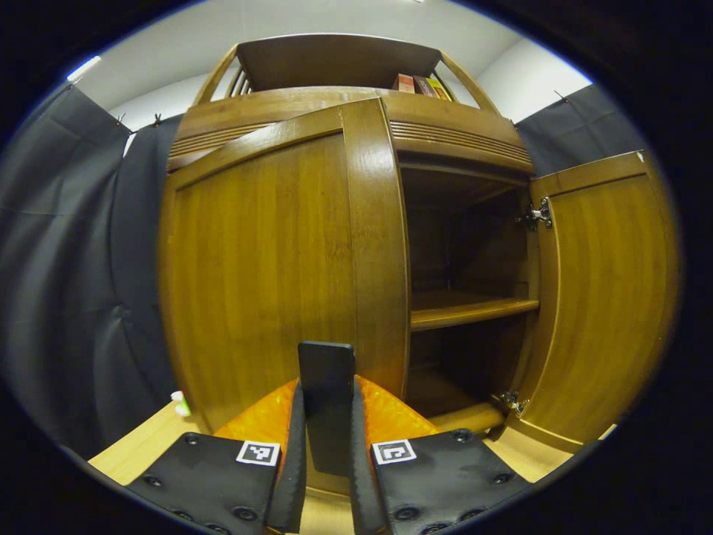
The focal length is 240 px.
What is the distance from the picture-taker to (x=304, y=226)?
159mm

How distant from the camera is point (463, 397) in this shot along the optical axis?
1.414 ft

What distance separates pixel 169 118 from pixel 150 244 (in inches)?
27.65

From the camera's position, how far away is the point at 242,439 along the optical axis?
0.198 feet

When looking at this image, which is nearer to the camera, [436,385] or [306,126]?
[306,126]

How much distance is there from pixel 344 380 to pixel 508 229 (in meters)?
0.431

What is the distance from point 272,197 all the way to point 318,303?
0.317 feet

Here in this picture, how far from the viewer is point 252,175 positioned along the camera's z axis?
169 mm

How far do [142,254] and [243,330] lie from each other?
2.741 feet

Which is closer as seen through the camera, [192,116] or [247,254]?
[247,254]

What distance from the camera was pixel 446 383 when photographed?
519mm

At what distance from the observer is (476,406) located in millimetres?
382

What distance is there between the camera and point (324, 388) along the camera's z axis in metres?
0.106

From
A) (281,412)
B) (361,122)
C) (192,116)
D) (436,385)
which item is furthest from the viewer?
(436,385)

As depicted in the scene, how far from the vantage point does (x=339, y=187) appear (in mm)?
155

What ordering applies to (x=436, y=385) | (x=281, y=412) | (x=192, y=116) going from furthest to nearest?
(x=436, y=385) > (x=192, y=116) > (x=281, y=412)

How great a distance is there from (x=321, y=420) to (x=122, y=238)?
0.980m

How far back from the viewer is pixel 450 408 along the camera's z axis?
0.403 meters

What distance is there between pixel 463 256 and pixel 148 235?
1047mm

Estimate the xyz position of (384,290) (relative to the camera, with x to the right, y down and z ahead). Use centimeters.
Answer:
(1.8, 1.7, 14.8)

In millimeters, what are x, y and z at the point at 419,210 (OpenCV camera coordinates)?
(160, -160, 568)

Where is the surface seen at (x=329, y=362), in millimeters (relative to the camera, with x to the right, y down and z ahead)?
(-12, 53, 106)

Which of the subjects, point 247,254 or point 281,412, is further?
point 247,254
